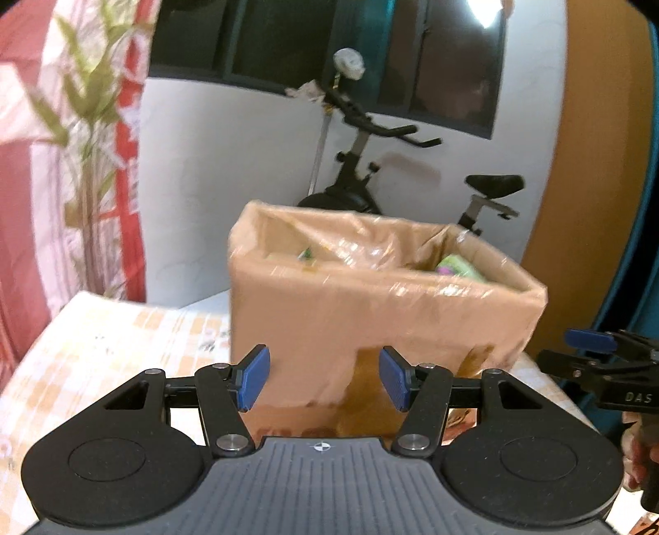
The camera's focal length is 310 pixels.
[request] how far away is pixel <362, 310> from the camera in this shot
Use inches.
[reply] Looking through the camera, pixel <362, 310> is about 8.3 in away.
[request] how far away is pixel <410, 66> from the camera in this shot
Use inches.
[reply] Looking through the camera, pixel <410, 66> is about 52.4 in away.
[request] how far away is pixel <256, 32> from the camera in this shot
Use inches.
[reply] Looking through the camera, pixel <256, 32> is about 43.8 in away.
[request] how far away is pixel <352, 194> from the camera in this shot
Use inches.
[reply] Looking through the camera, pixel <352, 194> is about 51.7 in away.
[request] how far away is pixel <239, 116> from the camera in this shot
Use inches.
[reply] Looking through the camera, pixel <239, 116> is about 44.8 in away.
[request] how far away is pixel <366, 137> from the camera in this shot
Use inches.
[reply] Looking through the camera, pixel <366, 137> is about 47.8 in away.
